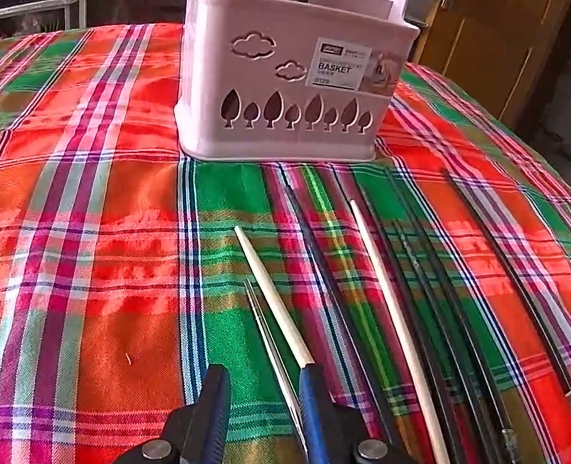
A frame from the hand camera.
the spot at pixel (x=482, y=264) camera distance	22.6cm
the spot at pixel (x=388, y=347) ↔ the spot at pixel (x=558, y=129) distance	394.2cm
the spot at pixel (x=482, y=264) to the spot at pixel (x=455, y=375) straight line	9.2cm
farther one between the spot at pixel (x=558, y=129) and the spot at pixel (x=36, y=159)	The spot at pixel (x=558, y=129)
the spot at pixel (x=335, y=247)–the spot at pixel (x=36, y=159) distance	19.5cm
